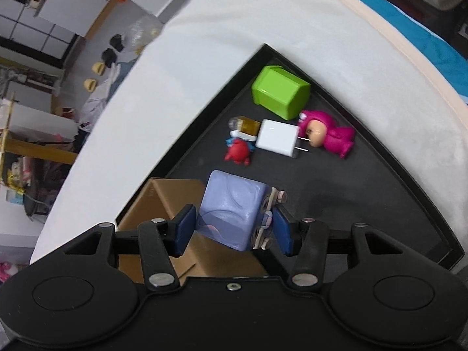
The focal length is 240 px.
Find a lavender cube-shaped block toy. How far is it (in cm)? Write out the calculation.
Location: (233, 208)
Edge pixels: (222, 243), (242, 177)
Apparent size = sqrt((242 - 222)**2 + (243 - 177)**2) = 69 px
Real size ~ 3.7 cm
Distance from the camera = focal length * real size / apparent size = 240 * 3.7 / 69 = 12.9 cm
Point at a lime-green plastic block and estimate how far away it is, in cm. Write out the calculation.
Location: (278, 90)
Edge pixels: (269, 110), (291, 73)
Apparent size = sqrt((291 - 269)**2 + (110 - 73)**2) = 43 px
Real size ~ 4.8 cm
Distance from the camera = focal length * real size / apparent size = 240 * 4.8 / 43 = 26.8 cm
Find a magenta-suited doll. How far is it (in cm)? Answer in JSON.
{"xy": [317, 126], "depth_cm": 23.3}
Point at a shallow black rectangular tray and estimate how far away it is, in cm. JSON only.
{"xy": [367, 186], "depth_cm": 22.0}
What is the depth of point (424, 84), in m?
0.195
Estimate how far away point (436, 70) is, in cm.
18.5
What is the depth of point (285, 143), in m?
0.260
